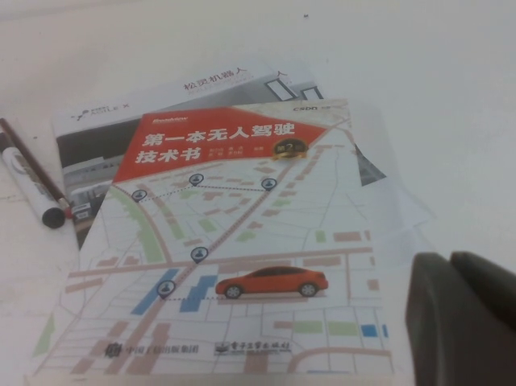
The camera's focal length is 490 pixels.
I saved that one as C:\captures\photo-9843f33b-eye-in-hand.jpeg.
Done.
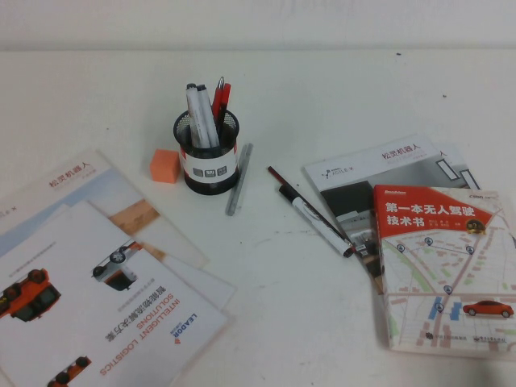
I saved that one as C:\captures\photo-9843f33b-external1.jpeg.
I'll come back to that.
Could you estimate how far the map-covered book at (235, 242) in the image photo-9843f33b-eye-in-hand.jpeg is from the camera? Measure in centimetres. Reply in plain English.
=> The map-covered book at (235, 242) in the image photo-9843f33b-eye-in-hand.jpeg lies at roughly 30.3cm from the camera.
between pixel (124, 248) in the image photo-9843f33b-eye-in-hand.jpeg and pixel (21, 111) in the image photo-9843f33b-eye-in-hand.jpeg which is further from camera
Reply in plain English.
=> In terms of distance to the camera, between pixel (124, 248) in the image photo-9843f33b-eye-in-hand.jpeg and pixel (21, 111) in the image photo-9843f33b-eye-in-hand.jpeg the larger belongs to pixel (21, 111) in the image photo-9843f33b-eye-in-hand.jpeg.
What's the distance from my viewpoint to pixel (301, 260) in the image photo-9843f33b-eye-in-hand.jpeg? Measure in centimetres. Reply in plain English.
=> Measured from the camera, pixel (301, 260) in the image photo-9843f33b-eye-in-hand.jpeg is 28.5cm away.
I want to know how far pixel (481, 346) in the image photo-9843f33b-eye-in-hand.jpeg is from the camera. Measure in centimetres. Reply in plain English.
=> Relative to the camera, pixel (481, 346) in the image photo-9843f33b-eye-in-hand.jpeg sits at a depth of 7.4cm.
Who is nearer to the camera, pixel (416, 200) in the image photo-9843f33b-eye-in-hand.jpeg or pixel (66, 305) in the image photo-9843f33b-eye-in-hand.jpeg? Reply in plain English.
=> Measured from the camera, the closer of pixel (416, 200) in the image photo-9843f33b-eye-in-hand.jpeg and pixel (66, 305) in the image photo-9843f33b-eye-in-hand.jpeg is pixel (66, 305) in the image photo-9843f33b-eye-in-hand.jpeg.
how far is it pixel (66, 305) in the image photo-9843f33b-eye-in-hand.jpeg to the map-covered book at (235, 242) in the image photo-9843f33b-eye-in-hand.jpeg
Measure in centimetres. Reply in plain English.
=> Pixel (66, 305) in the image photo-9843f33b-eye-in-hand.jpeg and the map-covered book at (235, 242) in the image photo-9843f33b-eye-in-hand.jpeg sit about 10.4cm from each other.
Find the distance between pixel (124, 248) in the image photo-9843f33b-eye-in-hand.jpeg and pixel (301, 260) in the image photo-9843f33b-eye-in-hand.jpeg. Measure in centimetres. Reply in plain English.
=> The segment joining pixel (124, 248) in the image photo-9843f33b-eye-in-hand.jpeg and pixel (301, 260) in the image photo-9843f33b-eye-in-hand.jpeg has a length of 11.4cm.
